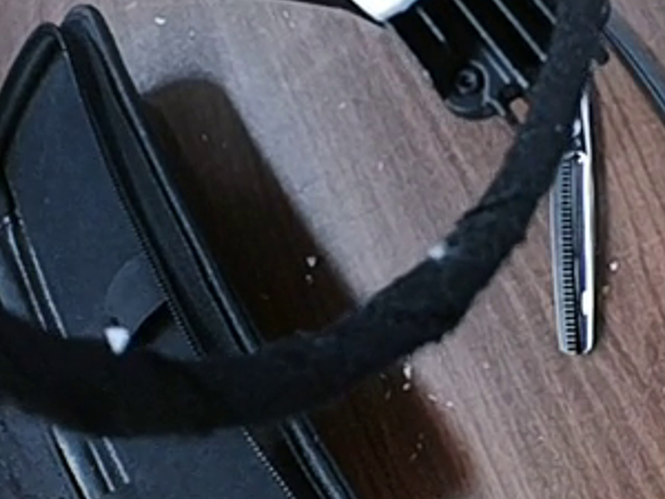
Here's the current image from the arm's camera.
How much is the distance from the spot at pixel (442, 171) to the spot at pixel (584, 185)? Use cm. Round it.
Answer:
About 5 centimeters.
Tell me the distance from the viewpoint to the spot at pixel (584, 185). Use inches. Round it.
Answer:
Maybe 9 inches.
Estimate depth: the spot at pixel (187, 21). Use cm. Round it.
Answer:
Estimated at 29 centimeters.
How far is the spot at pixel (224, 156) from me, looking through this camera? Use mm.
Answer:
It's about 273 millimeters away.
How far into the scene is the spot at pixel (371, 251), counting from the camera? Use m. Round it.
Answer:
Depth: 0.25 meters.
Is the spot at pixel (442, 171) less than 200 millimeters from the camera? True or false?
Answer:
false
